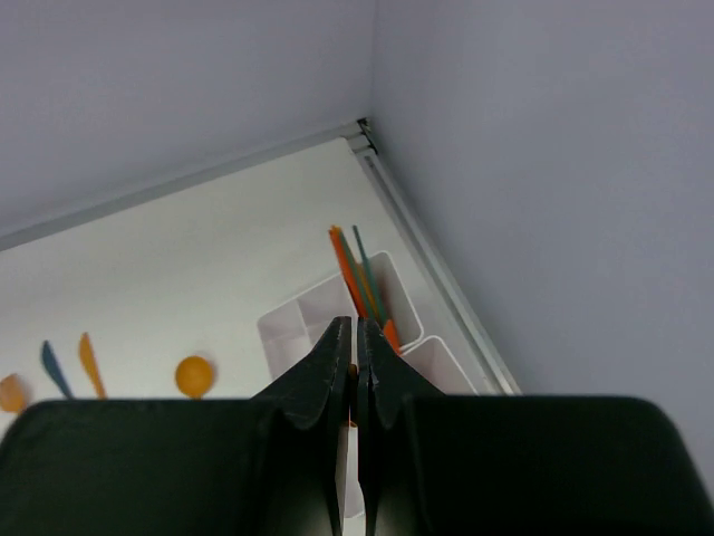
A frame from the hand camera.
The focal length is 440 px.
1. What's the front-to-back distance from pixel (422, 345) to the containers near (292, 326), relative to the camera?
11.1 centimetres
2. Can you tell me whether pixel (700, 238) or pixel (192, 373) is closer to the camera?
pixel (700, 238)
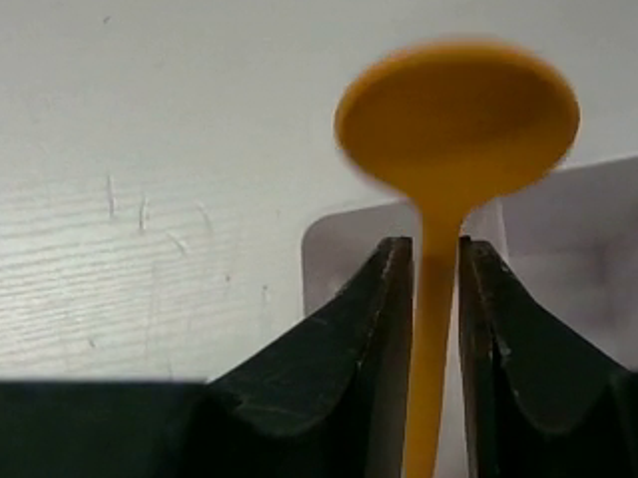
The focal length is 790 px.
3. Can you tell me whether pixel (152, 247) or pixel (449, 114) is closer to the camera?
pixel (449, 114)
